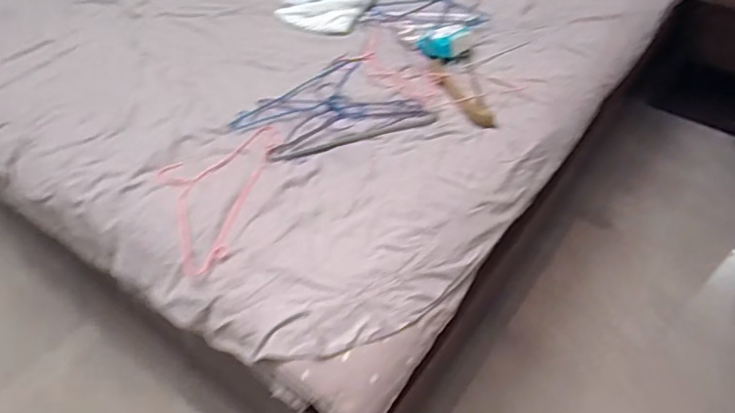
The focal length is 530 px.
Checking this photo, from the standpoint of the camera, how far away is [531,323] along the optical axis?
4.908ft

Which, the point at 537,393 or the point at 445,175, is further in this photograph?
the point at 537,393

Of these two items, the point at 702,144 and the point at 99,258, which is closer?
the point at 99,258

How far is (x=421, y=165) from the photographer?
1.14 m

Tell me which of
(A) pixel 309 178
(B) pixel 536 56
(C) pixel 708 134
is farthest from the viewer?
(C) pixel 708 134

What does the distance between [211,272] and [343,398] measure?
0.32m

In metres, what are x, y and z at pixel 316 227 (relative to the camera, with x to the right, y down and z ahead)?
(-0.097, 0.040, 1.009)

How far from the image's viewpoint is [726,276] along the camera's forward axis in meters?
1.97

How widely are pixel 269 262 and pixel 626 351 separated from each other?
102.3 cm

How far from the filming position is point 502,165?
1.16m

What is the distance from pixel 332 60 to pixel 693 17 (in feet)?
4.20

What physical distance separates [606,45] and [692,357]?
2.848 ft

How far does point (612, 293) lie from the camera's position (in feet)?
5.05

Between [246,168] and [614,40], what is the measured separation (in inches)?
43.31

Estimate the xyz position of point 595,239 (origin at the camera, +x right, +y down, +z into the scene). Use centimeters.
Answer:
(72.0, 10.4, 168.9)

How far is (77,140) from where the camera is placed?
3.845 ft

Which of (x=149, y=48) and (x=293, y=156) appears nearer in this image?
(x=293, y=156)

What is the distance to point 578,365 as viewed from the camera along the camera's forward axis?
140.2cm

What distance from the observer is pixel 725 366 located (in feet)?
4.42

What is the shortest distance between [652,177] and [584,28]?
675 mm

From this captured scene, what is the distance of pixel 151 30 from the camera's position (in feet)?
4.75

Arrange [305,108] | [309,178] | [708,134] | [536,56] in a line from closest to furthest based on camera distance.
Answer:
[309,178]
[305,108]
[536,56]
[708,134]

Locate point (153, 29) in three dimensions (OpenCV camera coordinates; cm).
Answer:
(-58.2, -48.0, 145.1)
